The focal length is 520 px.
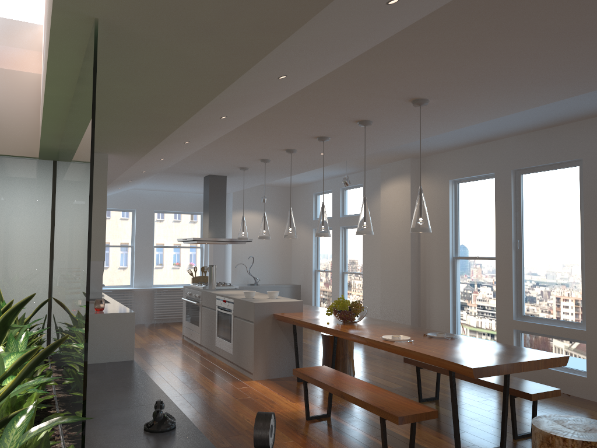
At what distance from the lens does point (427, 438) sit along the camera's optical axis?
386cm

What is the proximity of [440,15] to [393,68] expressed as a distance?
0.73 meters

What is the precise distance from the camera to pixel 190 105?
3153mm

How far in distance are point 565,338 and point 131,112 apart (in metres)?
4.63

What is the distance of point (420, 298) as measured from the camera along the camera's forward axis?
7.11 meters

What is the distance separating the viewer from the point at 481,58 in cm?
303

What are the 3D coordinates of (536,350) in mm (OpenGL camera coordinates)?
(1676, -895, -3648)

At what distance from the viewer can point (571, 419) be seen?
10.1 ft

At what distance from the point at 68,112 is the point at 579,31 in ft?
9.90

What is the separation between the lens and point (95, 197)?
184 inches

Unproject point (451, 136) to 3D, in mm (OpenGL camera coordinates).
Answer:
(1728, 991, -5838)

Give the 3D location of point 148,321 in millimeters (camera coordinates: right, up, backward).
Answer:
(-2837, -1842, -9808)

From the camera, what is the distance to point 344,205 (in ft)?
29.6

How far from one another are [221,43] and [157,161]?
3.73 metres

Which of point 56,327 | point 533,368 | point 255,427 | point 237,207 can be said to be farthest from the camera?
point 237,207

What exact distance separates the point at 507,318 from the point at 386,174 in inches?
110

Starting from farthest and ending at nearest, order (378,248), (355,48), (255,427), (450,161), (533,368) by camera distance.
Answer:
(378,248) → (450,161) → (533,368) → (355,48) → (255,427)

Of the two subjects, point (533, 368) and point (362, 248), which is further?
point (362, 248)

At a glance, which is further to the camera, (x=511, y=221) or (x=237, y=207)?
(x=237, y=207)

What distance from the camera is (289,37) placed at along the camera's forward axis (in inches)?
83.8

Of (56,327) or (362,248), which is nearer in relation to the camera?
(56,327)

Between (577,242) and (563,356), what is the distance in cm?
211

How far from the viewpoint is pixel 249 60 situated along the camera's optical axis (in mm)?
2400
